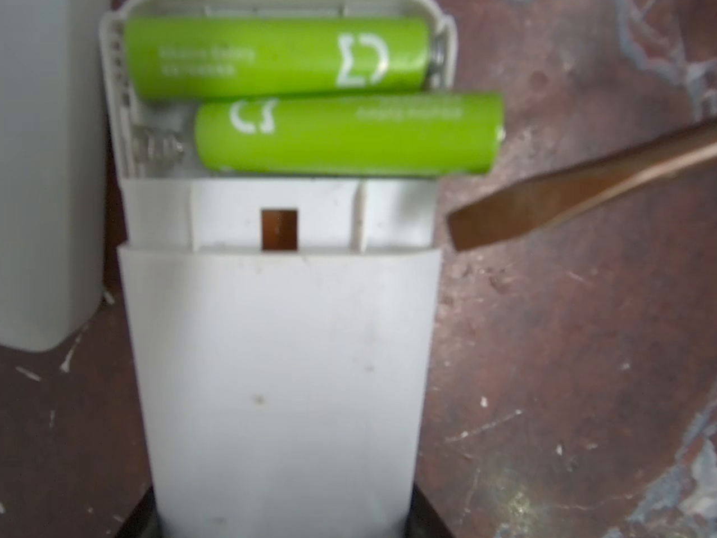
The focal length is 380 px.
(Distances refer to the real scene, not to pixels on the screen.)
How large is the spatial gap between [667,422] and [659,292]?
0.032 metres

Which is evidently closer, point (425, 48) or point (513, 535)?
point (425, 48)

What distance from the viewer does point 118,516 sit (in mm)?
88

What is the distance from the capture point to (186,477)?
2.60 inches

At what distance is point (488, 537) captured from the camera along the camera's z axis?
0.345 feet

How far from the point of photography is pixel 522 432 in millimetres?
96

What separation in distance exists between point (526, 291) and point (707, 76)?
0.043m

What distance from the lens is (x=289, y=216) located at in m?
0.060

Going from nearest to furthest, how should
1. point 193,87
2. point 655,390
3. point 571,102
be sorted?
point 193,87 < point 571,102 < point 655,390

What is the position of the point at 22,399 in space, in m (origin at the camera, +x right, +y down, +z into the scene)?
(-0.079, 0.029, 0.075)

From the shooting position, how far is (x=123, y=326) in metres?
0.074

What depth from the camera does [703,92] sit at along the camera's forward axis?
0.259 feet

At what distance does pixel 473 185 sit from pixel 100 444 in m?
0.100

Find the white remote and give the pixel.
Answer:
(278,388)

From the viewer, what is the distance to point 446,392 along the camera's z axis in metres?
0.090

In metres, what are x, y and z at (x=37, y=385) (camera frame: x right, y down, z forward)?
(-0.074, 0.025, 0.075)

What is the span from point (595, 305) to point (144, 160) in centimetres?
9.1
